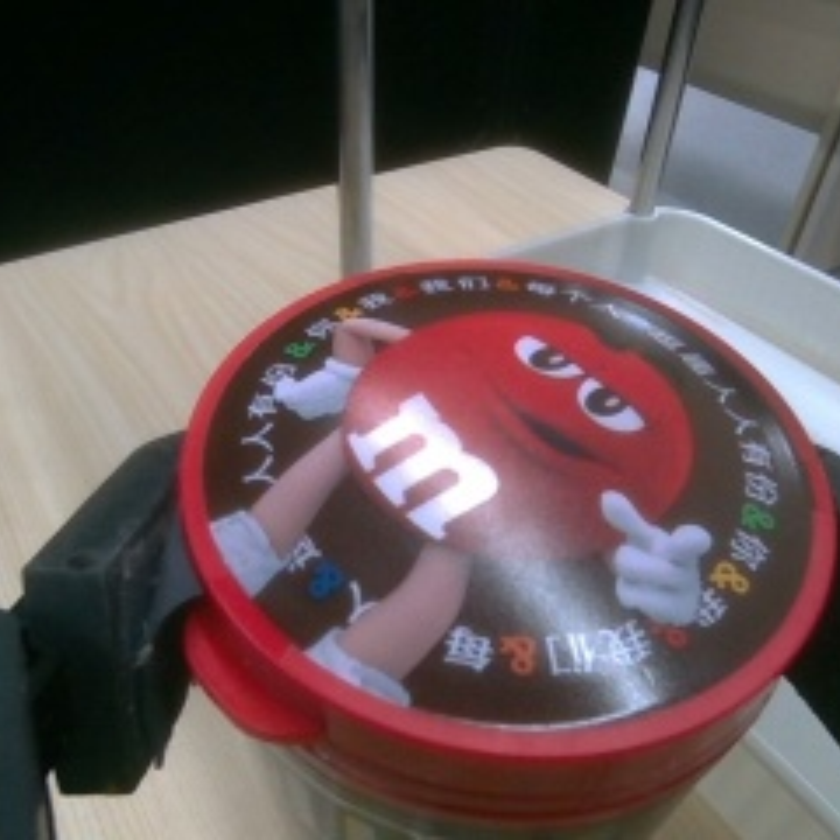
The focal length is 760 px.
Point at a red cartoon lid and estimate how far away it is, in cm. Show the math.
Pixel: (509, 498)
Endpoints: (187, 535), (831, 535)
Apparent size = 831 - 187 = 644 px
True size ~ 6.4 cm
Distance = focal length * true size / apparent size = 760 * 6.4 / 644 = 7.6 cm
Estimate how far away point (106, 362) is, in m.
0.39
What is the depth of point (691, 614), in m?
0.07
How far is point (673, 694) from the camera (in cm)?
6.4
